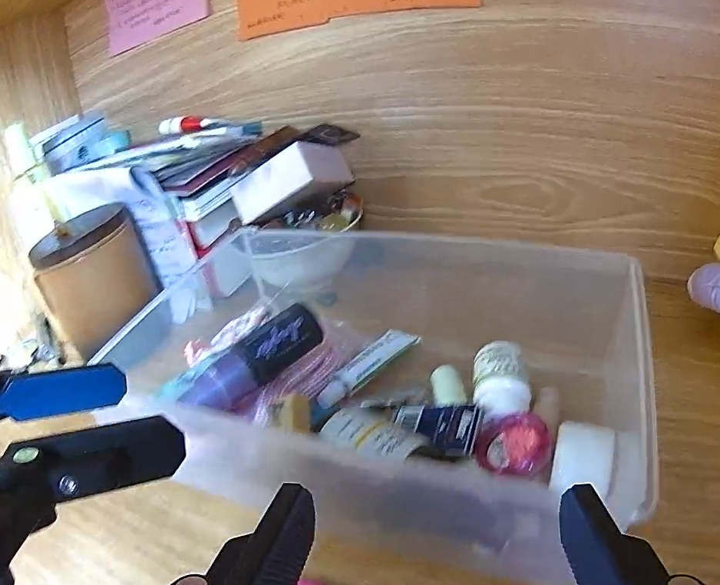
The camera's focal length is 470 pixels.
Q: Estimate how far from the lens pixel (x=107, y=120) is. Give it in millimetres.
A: Along the camera's viewing axis, pixel (x=107, y=120) is 483 mm out.
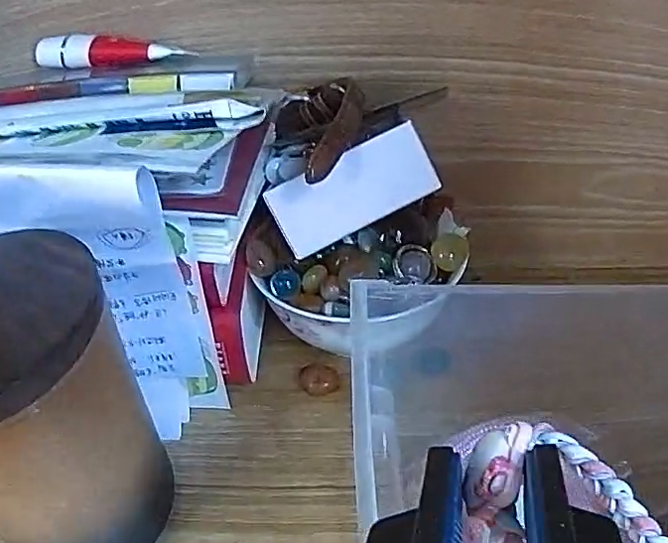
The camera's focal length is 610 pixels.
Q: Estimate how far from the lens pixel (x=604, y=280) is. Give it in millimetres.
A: Along the camera's viewing axis, pixel (x=604, y=280) is 370 mm out.
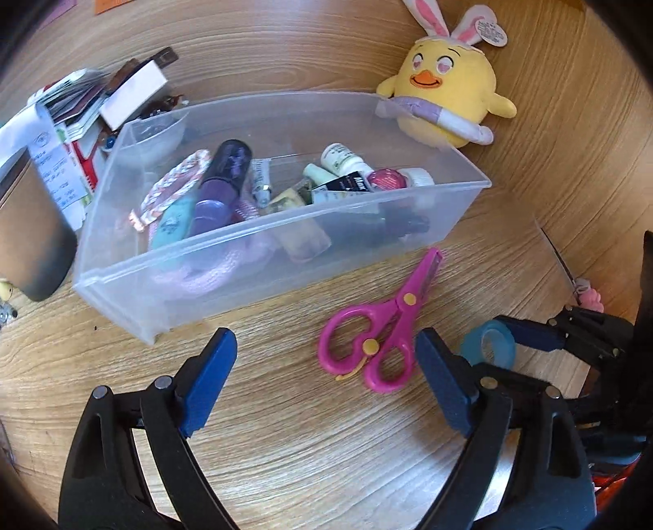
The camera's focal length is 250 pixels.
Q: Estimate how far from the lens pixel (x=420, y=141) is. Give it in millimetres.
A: Along the camera's viewing axis, pixel (x=420, y=141) is 202 mm out.
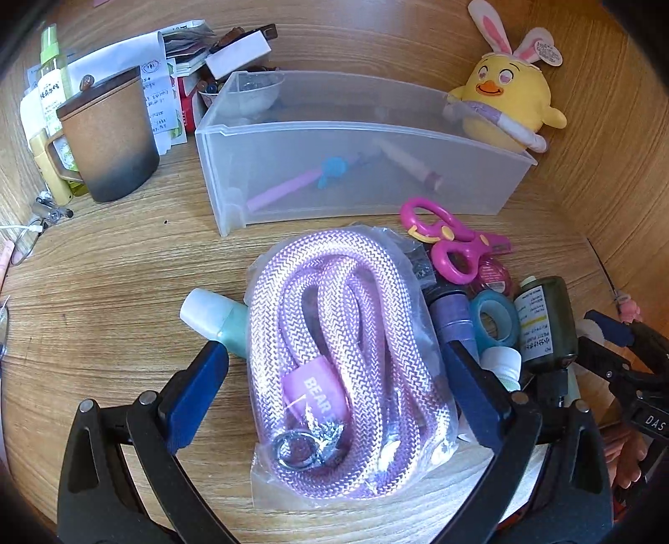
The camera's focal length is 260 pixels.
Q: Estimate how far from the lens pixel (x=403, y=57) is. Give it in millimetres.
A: Along the camera's viewing axis, pixel (x=403, y=57) is 286 mm out.
